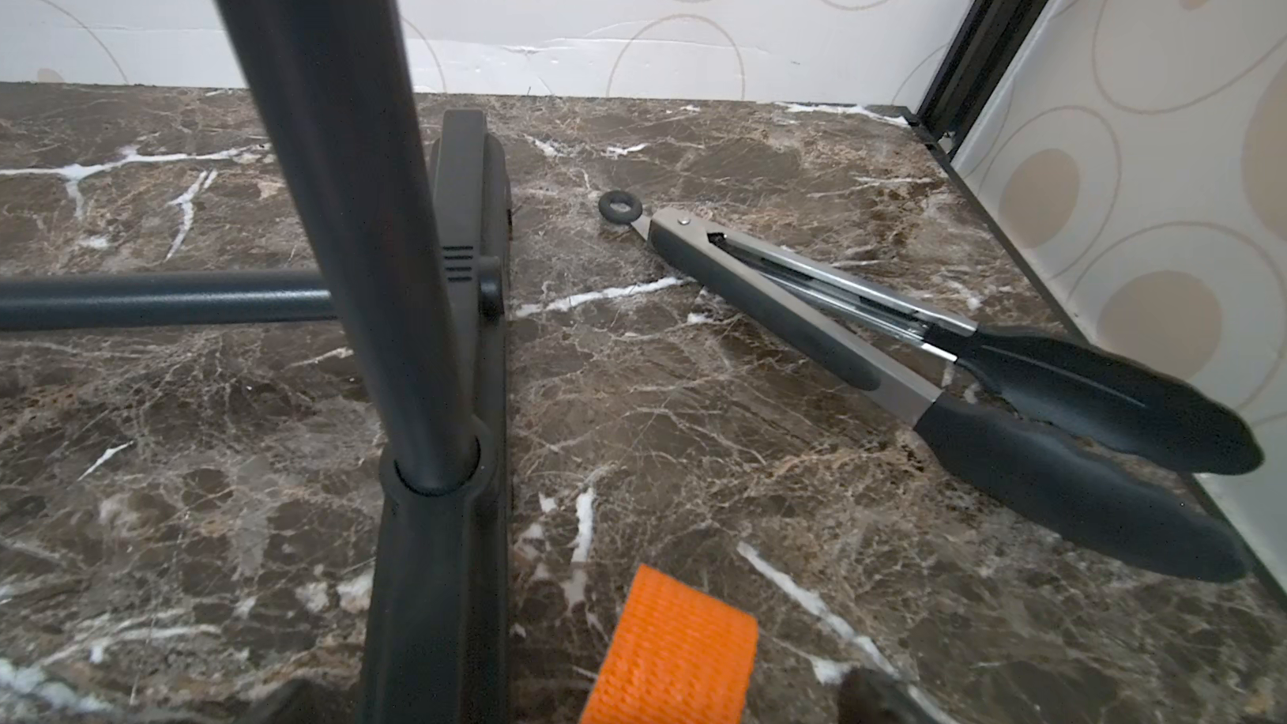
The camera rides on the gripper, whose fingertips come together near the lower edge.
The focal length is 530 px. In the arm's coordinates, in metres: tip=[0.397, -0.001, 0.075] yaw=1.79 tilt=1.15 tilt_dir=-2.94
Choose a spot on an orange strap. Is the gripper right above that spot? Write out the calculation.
Orange strap: pixel (653, 716)
Where the gripper would land: (583, 702)
Offset right in the image ≈ 0.012 m
Offset up in the image ≈ -0.003 m
Image right, in the arm's axes = (cos(yaw), sin(yaw)) = (cos(1.79), sin(1.79)) = (-0.217, 0.976)
Image up, in the arm's axes = (-sin(yaw), cos(yaw)) = (-0.976, -0.217)
Move = offset right × image right + offset up × image up = 0.012 × (-0.217, 0.976) + (-0.003) × (-0.976, -0.217) = (0.000, 0.012) m
Goal = tip + move = (0.397, -0.001) + (0.000, 0.012) = (0.397, 0.011) m
Length of the move = √(0.000² + 0.012²) = 0.012 m
Lined up (within 0.02 m)? 0.012 < 0.02, so yes
